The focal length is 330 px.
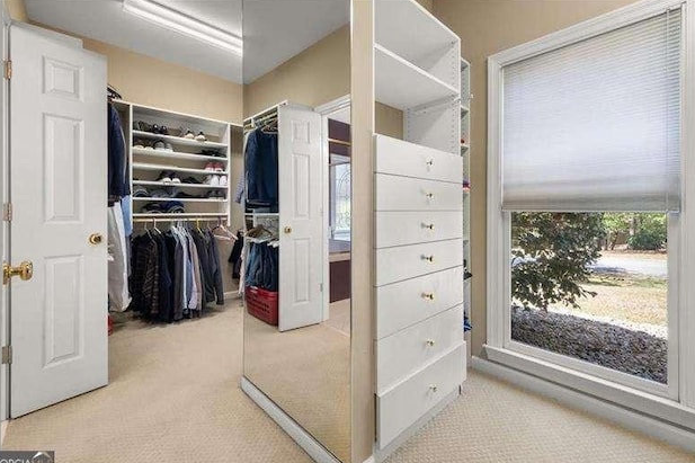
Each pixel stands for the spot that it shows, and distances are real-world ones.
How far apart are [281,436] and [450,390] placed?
36.5 inches

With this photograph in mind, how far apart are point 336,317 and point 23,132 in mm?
1932

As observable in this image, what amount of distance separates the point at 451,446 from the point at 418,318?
0.62 m

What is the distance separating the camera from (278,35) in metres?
1.76

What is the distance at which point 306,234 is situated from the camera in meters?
1.61

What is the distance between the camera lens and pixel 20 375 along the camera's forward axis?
178cm

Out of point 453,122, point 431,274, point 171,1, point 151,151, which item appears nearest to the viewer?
point 431,274

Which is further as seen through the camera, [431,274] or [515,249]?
[515,249]

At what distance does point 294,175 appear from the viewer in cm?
166

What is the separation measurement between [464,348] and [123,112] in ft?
12.3

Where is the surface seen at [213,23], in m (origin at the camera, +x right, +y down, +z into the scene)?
(-1.17, -1.81, 2.92)

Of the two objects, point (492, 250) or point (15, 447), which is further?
point (492, 250)

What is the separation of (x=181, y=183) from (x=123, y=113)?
2.78 feet

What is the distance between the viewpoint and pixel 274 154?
70.2 inches

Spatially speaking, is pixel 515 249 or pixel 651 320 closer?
pixel 651 320

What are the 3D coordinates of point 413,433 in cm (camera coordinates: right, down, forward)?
(33, 101, 168)

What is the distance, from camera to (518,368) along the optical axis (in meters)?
2.16

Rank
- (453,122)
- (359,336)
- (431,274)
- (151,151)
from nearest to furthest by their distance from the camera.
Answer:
1. (359,336)
2. (431,274)
3. (453,122)
4. (151,151)

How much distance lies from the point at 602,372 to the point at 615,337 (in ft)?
0.74

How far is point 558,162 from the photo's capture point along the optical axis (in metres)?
2.00

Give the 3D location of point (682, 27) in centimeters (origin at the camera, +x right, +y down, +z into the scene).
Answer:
(158, -96, 161)

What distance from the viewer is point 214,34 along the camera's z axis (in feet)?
10.1

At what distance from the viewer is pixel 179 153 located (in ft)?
11.6
